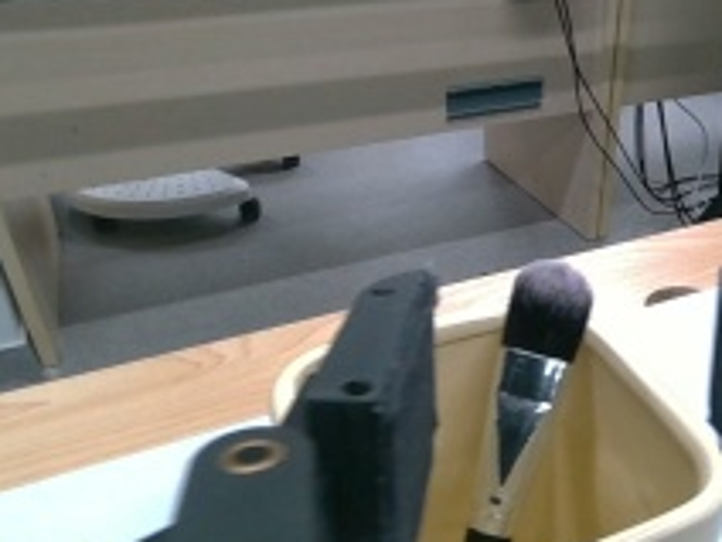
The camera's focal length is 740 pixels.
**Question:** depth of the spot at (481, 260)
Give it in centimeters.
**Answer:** The depth is 169.4 centimeters.

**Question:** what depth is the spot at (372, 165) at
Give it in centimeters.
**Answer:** Roughly 222.0 centimeters.

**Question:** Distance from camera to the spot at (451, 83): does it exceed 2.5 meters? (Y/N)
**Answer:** N.

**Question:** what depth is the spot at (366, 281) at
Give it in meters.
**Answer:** Close to 1.661 meters.

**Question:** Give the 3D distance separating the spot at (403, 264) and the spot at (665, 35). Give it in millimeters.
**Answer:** Best guess: 768 millimeters.

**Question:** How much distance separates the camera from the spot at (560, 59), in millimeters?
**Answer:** I'd say 1484 millimeters.

